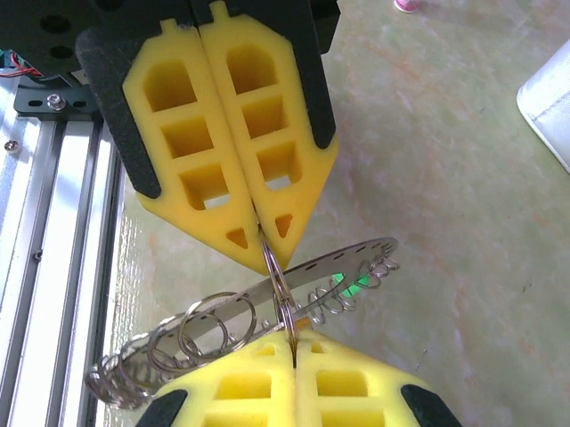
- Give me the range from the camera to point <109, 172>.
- 28.6 centimeters
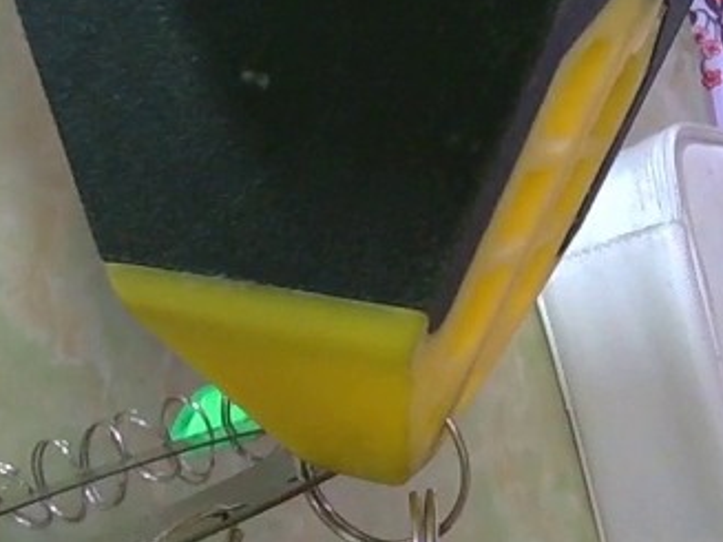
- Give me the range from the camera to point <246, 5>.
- 7.3 centimeters
